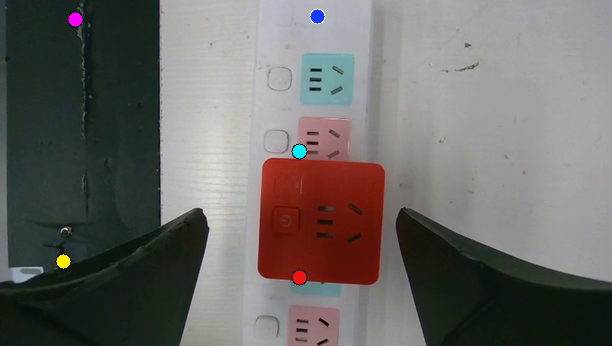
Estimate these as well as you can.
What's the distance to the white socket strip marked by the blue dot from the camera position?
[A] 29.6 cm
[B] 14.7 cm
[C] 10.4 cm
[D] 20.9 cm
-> [D] 20.9 cm
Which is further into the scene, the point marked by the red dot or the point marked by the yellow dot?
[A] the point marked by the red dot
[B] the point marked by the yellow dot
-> [B] the point marked by the yellow dot
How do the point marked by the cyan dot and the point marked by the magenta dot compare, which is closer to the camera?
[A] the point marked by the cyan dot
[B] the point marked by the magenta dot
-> [A] the point marked by the cyan dot
